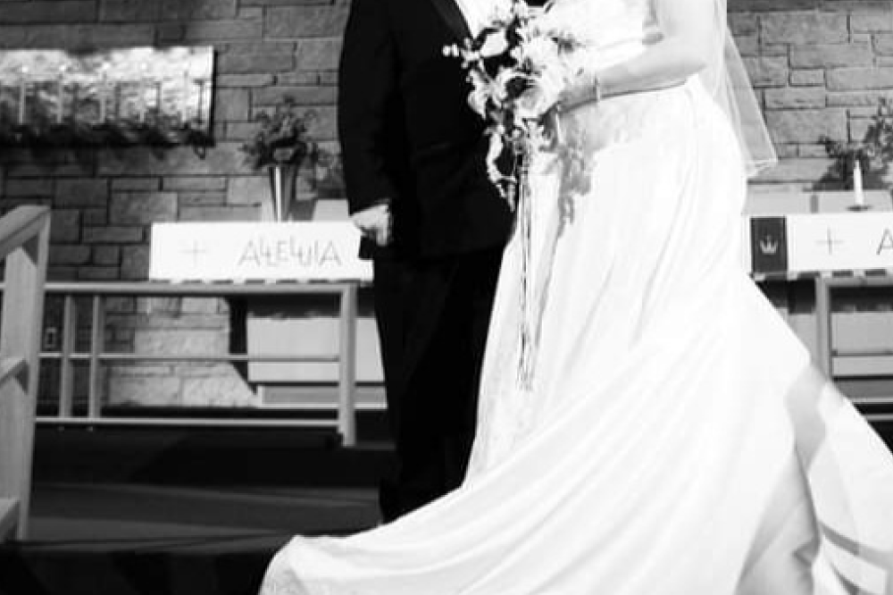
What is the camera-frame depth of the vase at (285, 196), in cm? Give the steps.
Edge pixels: (284, 163), (279, 222)
Real span across the line of sight ≈ 28.9 cm
Span in pixels = √((284 − 279)² + (222 − 163)²) = 59 px
Focal length ≈ 1170 px
Depth = focal length × real span / span in pixels = 1170 × 28.9 / 59 = 573.1 cm
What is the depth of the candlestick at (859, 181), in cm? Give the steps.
Edge pixels: (858, 158), (858, 210)
Real span across the line of sight ≈ 24.1 cm
Span in pixels = 210 − 158 = 52 px
Depth = focal length × real span / span in pixels = 1170 × 24.1 / 52 = 542.2 cm
